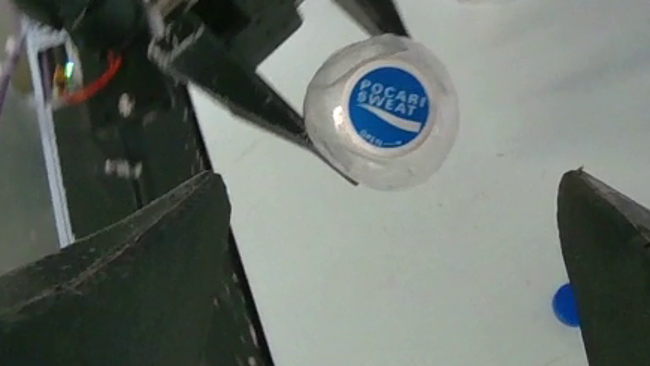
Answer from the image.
What distance is the bottle @ (x=381, y=103) from the camera at? (in inches) A rough figure will do. Write numbers in words. Answer: Eight inches
